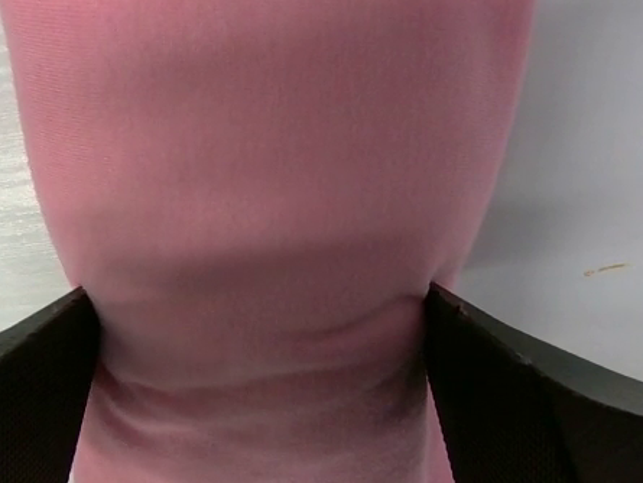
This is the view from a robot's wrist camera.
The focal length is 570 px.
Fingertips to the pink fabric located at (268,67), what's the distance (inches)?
2.7 inches
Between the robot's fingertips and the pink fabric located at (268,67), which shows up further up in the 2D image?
the pink fabric located at (268,67)
